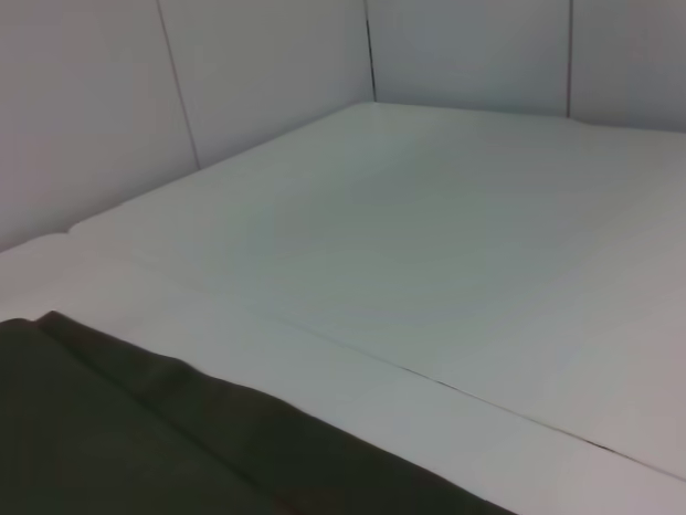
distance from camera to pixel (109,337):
23 inches.
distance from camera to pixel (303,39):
42 inches.
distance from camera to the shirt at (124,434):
18 inches.
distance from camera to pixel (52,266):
29 inches.
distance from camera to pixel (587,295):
21 inches.
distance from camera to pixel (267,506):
15 inches.
